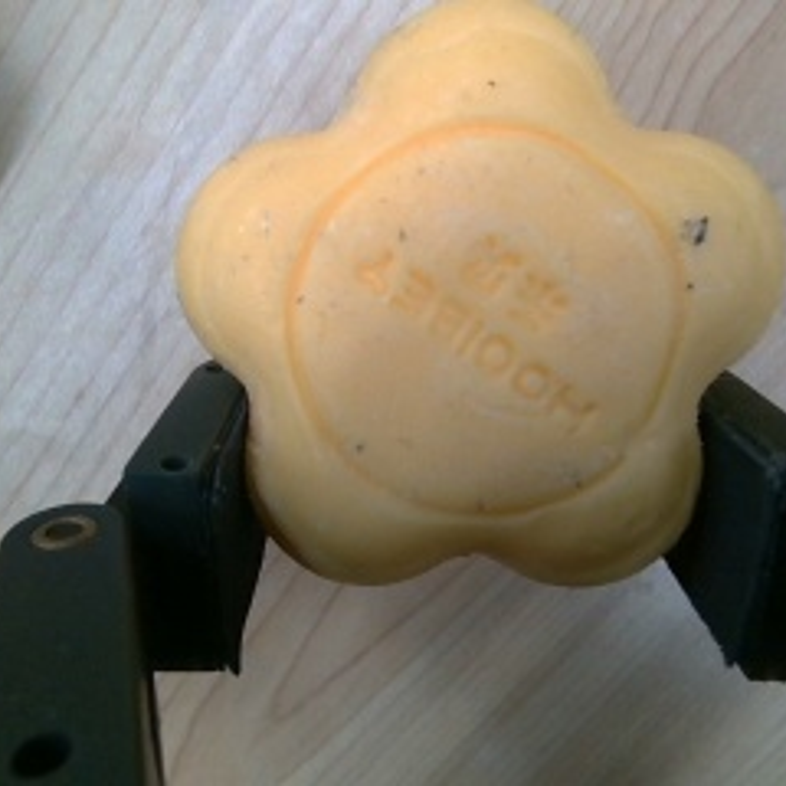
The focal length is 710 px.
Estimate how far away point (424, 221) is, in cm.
6.0
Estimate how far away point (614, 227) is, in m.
0.061
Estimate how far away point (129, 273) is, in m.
0.116
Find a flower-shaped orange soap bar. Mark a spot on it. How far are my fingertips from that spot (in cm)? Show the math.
Where the fingertips would meet: at (446, 406), depth ~ 11.2 cm
Flower-shaped orange soap bar: at (483, 266), depth ~ 6.1 cm
Ahead = object depth - fingertip depth = 6.1 - 11.2 = -5.1 cm
Right of the fingertips ~ -0.1 cm
Down from the fingertips ~ -1.3 cm
Straight-line distance = sqrt(ahead**2 + right**2 + down**2) = sqrt((-5.1)**2 + (-0.1)**2 + (-1.3)**2) = 5.3 cm
